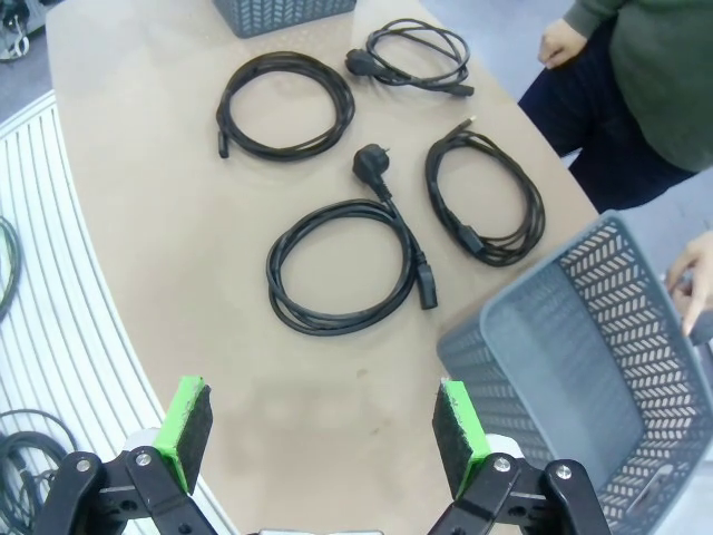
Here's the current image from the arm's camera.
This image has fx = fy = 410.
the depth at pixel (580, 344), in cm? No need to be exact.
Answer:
38 cm
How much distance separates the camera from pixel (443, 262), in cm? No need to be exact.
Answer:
42 cm
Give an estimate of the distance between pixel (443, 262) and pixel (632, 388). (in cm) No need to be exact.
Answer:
26 cm
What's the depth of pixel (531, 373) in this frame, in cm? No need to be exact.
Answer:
38 cm
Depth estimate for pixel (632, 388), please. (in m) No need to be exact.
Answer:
0.36 m
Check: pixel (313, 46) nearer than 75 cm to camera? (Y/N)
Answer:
Y
